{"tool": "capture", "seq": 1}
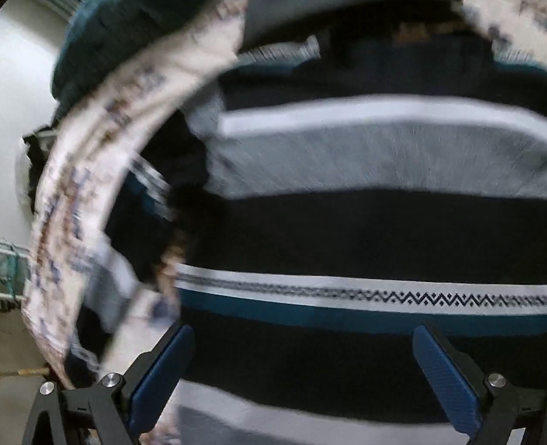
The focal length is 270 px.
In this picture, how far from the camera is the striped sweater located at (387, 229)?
approx. 17.6 centimetres
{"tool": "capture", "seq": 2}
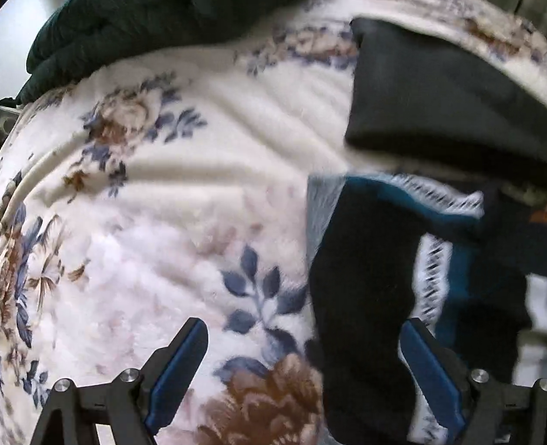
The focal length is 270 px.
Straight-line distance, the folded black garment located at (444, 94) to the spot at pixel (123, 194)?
approx. 34.7 centimetres
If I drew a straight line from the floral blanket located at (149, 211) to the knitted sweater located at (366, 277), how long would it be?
approx. 18.7 centimetres
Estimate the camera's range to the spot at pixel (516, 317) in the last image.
approx. 13.0 centimetres
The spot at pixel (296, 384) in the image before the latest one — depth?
approx. 16.7 centimetres
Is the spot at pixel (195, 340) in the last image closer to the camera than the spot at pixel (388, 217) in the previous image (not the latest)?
yep
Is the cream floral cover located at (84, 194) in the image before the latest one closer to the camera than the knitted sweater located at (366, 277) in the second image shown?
nope
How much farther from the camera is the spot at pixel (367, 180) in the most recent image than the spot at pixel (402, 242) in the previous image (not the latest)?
2.6 centimetres
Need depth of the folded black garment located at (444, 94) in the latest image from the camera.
approx. 22.0 centimetres
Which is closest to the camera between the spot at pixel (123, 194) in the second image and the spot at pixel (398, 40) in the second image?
the spot at pixel (123, 194) in the second image
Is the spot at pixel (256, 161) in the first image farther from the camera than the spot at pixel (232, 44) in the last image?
nope
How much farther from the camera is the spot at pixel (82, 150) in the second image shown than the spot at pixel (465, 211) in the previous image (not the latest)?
11.2 centimetres
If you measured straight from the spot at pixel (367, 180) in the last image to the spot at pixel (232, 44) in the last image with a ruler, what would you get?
approx. 30.5 centimetres
